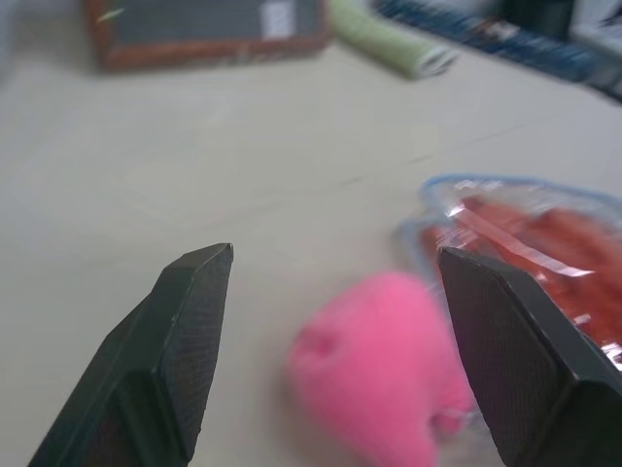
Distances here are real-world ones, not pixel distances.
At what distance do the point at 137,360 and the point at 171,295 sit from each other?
1.4 cm

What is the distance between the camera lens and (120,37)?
15.50 inches

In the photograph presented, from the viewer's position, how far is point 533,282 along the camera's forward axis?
73 millimetres

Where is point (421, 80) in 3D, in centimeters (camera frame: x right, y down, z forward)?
(15.7, -22.0, 54.2)

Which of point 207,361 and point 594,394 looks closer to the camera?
point 594,394

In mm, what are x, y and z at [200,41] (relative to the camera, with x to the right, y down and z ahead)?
(-128, -225, 442)

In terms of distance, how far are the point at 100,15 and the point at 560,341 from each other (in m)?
0.477

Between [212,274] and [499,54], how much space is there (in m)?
0.802

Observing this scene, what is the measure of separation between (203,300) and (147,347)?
0.018 metres

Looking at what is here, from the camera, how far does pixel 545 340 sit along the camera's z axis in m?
0.061

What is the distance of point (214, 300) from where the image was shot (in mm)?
86

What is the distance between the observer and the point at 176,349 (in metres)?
0.064

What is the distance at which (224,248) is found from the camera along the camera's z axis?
0.099 meters

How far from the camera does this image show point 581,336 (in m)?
0.062

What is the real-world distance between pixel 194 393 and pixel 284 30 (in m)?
0.514

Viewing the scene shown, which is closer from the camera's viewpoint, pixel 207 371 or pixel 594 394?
pixel 594 394

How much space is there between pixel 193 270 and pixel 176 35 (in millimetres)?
435

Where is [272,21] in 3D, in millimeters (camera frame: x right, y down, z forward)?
(-48, -269, 479)

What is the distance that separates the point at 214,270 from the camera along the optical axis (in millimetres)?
88

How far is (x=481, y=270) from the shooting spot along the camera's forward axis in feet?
0.264
